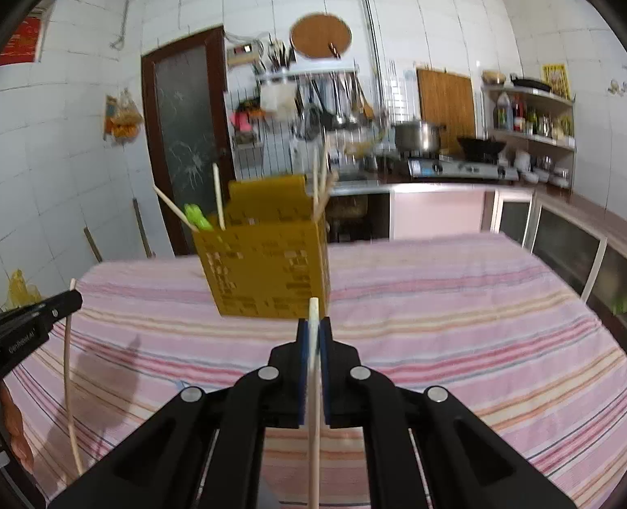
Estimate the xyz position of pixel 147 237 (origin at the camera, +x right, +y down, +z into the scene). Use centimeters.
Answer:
(-132.1, -14.4, 168.1)

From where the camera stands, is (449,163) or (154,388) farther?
(449,163)

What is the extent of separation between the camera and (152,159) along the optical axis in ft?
4.70

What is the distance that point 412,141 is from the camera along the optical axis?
1067 mm

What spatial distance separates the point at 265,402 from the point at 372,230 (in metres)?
1.20

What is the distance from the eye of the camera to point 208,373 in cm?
23.3

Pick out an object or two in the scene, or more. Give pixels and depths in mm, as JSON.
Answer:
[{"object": "cloth", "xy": [473, 318], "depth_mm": 258}, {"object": "holder", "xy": [266, 269], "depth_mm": 282}]

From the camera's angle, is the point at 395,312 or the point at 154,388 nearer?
the point at 154,388

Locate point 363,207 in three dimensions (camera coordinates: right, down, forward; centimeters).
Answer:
(22.8, -21.5, 112.6)

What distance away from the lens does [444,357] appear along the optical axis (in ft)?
0.71

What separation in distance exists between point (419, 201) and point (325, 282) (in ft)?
3.00

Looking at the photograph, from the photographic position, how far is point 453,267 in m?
0.36

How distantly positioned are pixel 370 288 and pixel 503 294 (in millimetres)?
204

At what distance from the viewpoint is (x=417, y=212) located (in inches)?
41.99

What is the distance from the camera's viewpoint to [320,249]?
26.7 centimetres

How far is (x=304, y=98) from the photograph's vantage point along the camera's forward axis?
1.26 m

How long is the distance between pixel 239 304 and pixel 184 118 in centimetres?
161.1

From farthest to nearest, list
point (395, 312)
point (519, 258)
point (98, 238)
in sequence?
1. point (98, 238)
2. point (519, 258)
3. point (395, 312)
